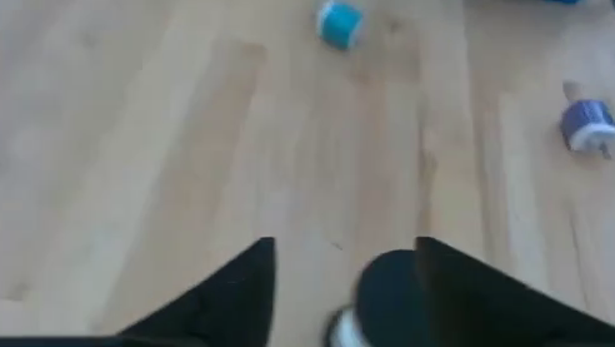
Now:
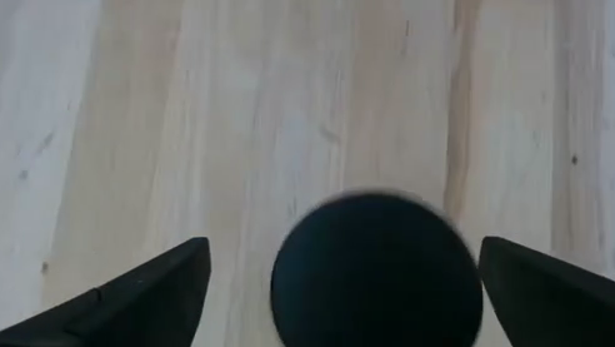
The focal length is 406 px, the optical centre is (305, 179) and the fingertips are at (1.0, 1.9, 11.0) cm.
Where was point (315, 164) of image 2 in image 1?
[330, 265]
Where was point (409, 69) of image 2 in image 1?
[391, 206]
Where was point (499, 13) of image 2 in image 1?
[446, 177]
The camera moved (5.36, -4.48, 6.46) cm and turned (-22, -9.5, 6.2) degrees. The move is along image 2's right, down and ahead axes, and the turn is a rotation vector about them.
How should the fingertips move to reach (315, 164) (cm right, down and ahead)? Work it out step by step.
Match in image 1: (330, 265)
Lens distortion: small
With the camera's turn undone = (330, 265) rotated by (22, 9.5, -6.2) degrees = (400, 100)
Disparity in x = 400 − 315 = 85 px
Pixels from centre = 400 − 305 = 95 px
Depth = (focal length × move right − pixels from centre × move ahead) ÷ disparity = (406 × 5.36 − 95 × 6.46) ÷ 85 = (2176.16 − 613.7) ÷ 85 = 1562.46 ÷ 85 = 18.4 cm
Right of the camera = (x − centre x) × depth ÷ focal length = (315 − 305) × 18.4 ÷ 406 = 0.5 cm
Down from the camera = (y − centre y) × depth ÷ focal length = (164 − 179) × 18.4 ÷ 406 = -0.7 cm
Offset = (right, down, depth) − fingertips = (0.5, -0.7, 18.4) − (1.0, 1.9, 11.0) = (-0.5, -2.6, 7.4) cm
Would the fingertips close on that exact spot? no
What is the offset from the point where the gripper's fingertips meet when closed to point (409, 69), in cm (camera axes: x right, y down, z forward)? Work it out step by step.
Match in image 1: (391, 206)
Lens distortion: small
With the camera's turn undone = (391, 206) rotated by (22, 9.5, -6.2) degrees = (466, 28)
Disparity in x = 466 − 409 = 57 px
Pixels from centre = 466 − 305 = 161 px
Depth = (focal length × move right − pixels from centre × move ahead) ÷ disparity = (406 × 5.36 − 161 × 6.46) ÷ 57 = (2176.16 − 1040.06) ÷ 57 = 1136.1 ÷ 57 = 19.9 cm
Right of the camera = (x − centre x) × depth ÷ focal length = (409 − 305) × 19.9 ÷ 406 = 5.1 cm
Down from the camera = (y − centre y) × depth ÷ focal length = (69 − 179) × 19.9 ÷ 406 = -5.4 cm
Offset = (right, down, depth) − fingertips = (5.1, -5.4, 19.9) − (1.0, 1.9, 11.0) = (4.1, -7.3, 8.9) cm
Would the fingertips close on that exact spot? no
